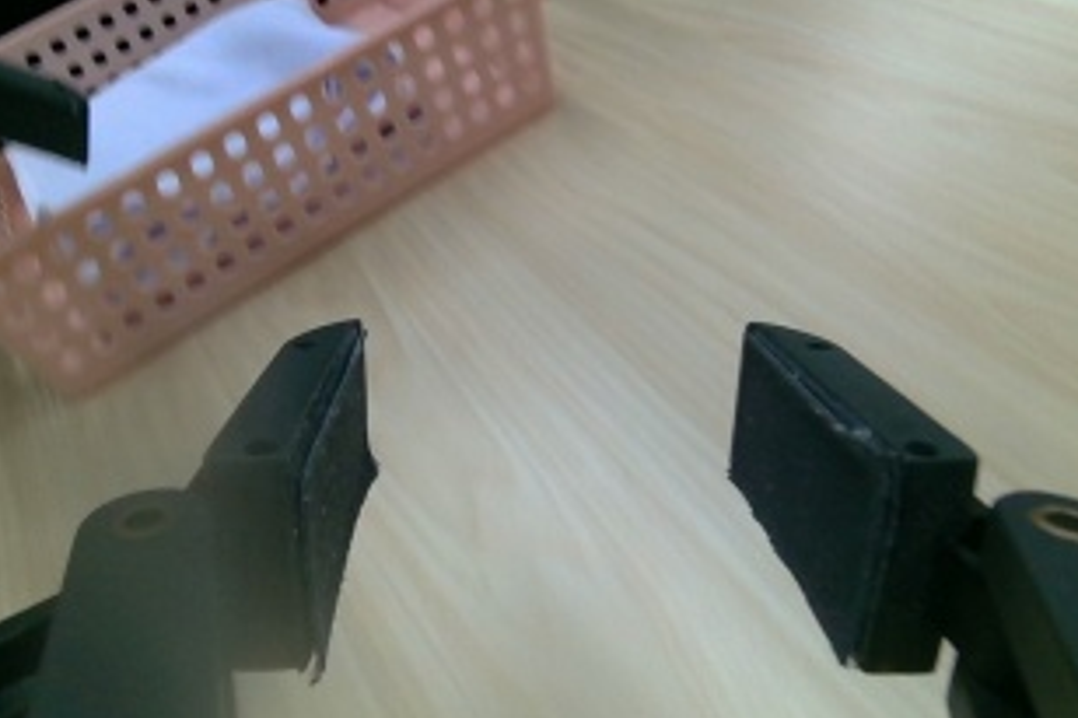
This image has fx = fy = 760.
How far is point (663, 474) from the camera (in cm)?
24.1
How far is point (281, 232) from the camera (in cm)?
33.6
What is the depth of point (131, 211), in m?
0.295
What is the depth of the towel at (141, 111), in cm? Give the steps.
Real size ≈ 18.2 cm
Opposite edges: (18, 181), (314, 14)
Apparent size = √((314 - 18)² + (181 - 14)²) = 340 px
Distance from the camera = focal length · real size / apparent size = 760 · 18.2 / 340 = 40.7 cm
